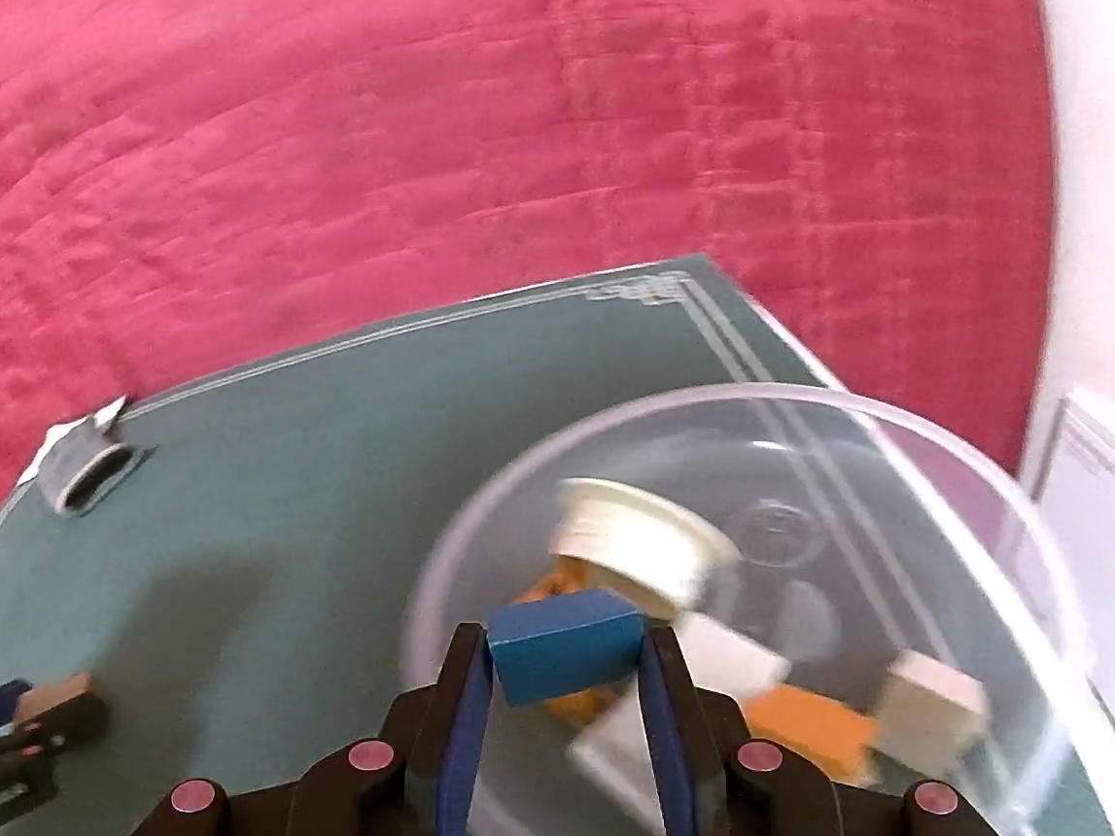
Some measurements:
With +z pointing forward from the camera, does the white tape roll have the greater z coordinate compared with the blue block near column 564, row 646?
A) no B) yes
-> B) yes
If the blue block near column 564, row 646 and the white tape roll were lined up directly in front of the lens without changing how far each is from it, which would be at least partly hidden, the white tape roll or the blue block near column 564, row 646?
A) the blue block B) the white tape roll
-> B) the white tape roll
